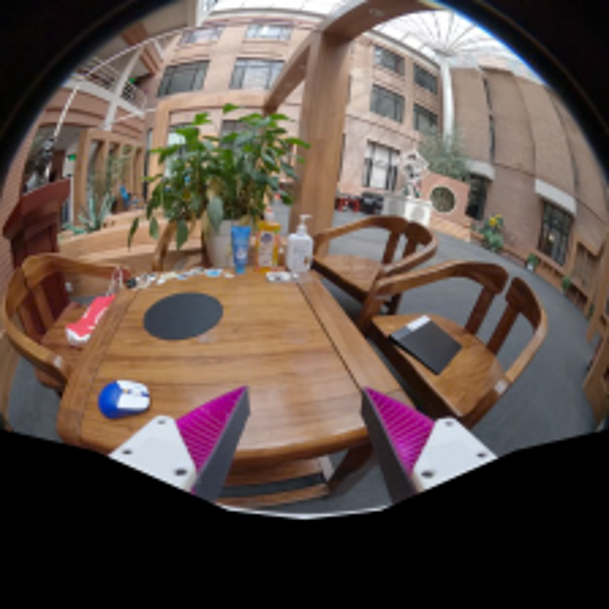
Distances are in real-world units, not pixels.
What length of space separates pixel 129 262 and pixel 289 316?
64.63 inches

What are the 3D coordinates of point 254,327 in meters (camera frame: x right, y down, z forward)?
(-0.115, 0.054, 0.531)

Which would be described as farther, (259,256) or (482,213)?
(482,213)

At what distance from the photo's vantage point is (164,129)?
9.540 ft

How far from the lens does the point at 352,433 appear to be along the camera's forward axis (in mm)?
321

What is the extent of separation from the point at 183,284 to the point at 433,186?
8124 mm

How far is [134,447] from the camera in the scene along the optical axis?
6.5 centimetres

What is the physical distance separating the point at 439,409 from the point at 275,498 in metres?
0.582

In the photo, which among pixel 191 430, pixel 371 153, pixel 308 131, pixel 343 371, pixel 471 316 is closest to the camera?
pixel 191 430

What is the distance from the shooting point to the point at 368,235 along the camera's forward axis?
14.275 ft

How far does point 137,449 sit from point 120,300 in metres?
0.677

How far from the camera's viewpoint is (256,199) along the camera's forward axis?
1113mm

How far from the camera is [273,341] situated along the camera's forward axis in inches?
19.51

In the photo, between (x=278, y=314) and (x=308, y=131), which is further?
(x=308, y=131)

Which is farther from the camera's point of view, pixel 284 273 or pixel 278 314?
pixel 284 273

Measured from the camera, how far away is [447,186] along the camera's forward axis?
619.4 cm

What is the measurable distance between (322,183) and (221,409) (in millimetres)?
1883

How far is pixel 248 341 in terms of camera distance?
0.487 meters

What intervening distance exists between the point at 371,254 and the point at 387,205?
11.179ft

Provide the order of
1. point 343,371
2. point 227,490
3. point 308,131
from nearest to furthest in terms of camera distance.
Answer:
point 343,371, point 227,490, point 308,131

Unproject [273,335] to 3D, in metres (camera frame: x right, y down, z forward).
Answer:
(-0.069, 0.070, 0.513)

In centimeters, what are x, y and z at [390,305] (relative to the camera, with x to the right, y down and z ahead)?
(61.4, 1.5, 164.1)

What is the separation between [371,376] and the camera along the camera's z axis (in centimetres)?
42.7
